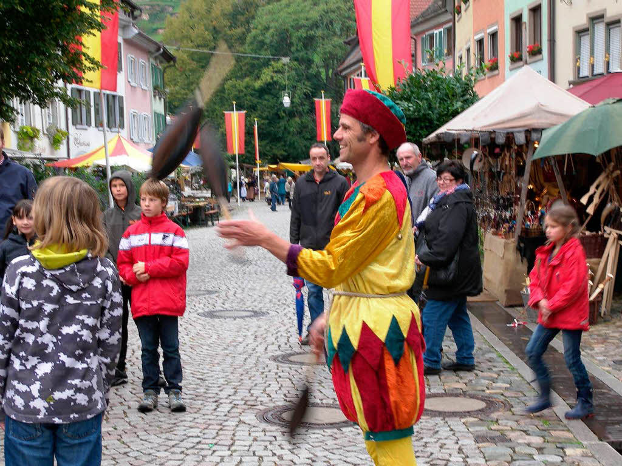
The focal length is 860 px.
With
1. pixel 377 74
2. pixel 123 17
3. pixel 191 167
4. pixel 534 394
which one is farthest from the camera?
pixel 123 17

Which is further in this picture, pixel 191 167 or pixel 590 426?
pixel 590 426

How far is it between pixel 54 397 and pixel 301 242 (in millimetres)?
5259

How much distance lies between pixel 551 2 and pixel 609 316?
15379 millimetres

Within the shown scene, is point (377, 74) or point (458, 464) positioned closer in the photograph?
point (458, 464)

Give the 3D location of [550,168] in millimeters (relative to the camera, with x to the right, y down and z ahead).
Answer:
(3623, -971, 13062)

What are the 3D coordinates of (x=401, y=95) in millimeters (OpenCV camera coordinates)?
(1742, -2657, 16641)

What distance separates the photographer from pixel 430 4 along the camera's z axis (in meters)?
43.5

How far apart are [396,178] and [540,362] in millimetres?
2979

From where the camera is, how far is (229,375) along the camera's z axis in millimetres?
7434

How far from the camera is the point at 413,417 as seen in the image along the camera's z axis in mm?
3475

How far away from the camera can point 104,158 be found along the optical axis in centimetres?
2148

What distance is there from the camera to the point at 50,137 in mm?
29375

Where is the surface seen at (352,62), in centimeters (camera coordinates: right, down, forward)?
(298, -1219, 6166)

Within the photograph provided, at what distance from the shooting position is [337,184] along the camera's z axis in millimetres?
8523

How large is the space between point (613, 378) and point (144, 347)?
3793 millimetres

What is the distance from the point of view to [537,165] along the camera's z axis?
13148 mm

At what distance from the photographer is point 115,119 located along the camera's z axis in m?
40.6

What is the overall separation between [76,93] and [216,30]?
3442cm

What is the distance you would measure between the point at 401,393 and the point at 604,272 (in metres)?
7.42

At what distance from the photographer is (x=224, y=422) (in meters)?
5.93

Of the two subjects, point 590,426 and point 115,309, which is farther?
point 590,426

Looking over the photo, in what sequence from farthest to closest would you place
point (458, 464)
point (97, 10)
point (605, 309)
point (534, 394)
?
point (97, 10)
point (605, 309)
point (534, 394)
point (458, 464)
